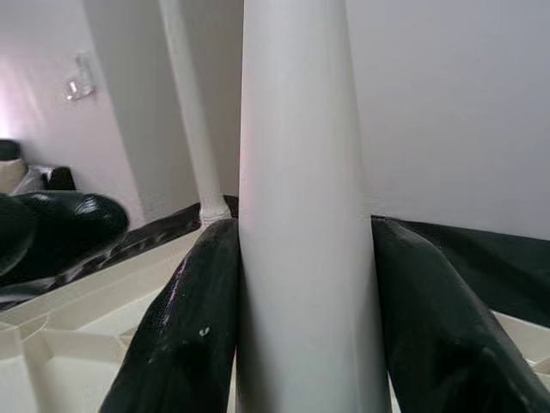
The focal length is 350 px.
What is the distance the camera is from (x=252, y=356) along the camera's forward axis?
0.072 metres

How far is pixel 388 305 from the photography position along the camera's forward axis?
7.2cm

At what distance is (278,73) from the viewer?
7.6cm

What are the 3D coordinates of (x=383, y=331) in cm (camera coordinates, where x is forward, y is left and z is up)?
(7.3, -2.3, -2.7)

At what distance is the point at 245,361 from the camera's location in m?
0.072

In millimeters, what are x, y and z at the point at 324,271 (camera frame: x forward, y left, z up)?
(71, -10, -14)

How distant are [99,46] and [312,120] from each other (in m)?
1.142

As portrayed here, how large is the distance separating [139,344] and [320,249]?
38 millimetres

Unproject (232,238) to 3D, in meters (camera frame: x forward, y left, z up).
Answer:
(0.078, 0.010, -0.008)

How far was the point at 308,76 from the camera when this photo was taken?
0.249 ft

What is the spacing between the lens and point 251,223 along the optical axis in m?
0.078

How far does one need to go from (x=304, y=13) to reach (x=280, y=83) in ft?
0.055

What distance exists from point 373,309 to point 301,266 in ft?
0.060

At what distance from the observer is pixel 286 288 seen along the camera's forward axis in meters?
0.071

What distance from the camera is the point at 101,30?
3.158 ft

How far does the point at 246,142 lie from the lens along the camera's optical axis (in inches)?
3.24
